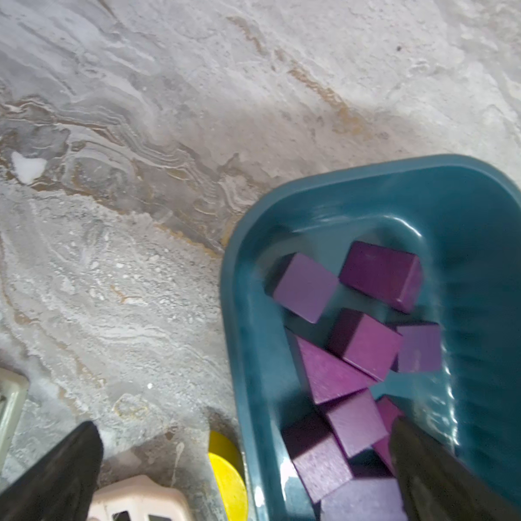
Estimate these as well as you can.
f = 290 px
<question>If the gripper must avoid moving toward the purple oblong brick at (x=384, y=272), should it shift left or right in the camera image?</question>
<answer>Left</answer>
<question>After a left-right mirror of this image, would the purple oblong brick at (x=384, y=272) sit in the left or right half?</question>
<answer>Left</answer>
